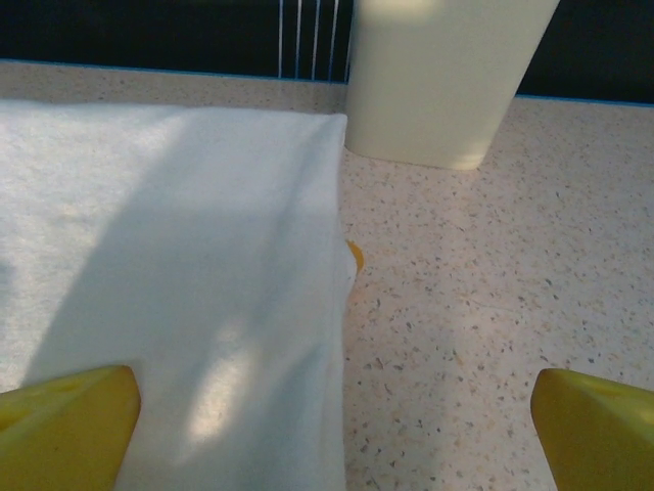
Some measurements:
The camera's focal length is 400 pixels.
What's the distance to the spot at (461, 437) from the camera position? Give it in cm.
The range from the camera to the spot at (461, 437) is 16.7 centimetres.
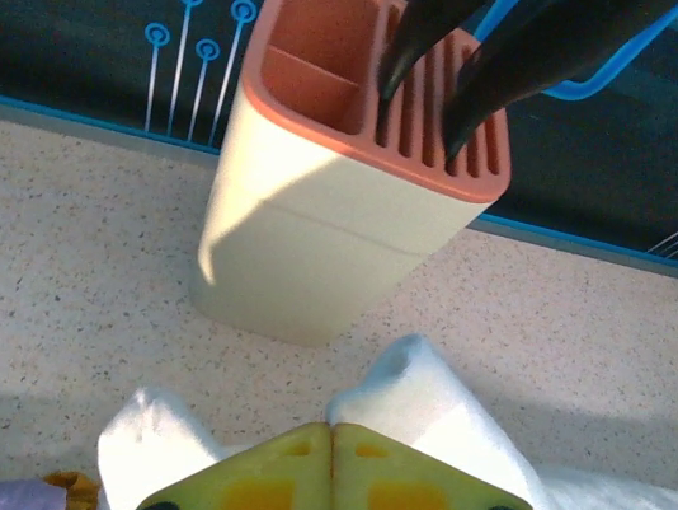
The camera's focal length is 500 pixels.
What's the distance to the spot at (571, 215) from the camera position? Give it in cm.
The range from the camera to the spot at (571, 215) is 56.7 centimetres.
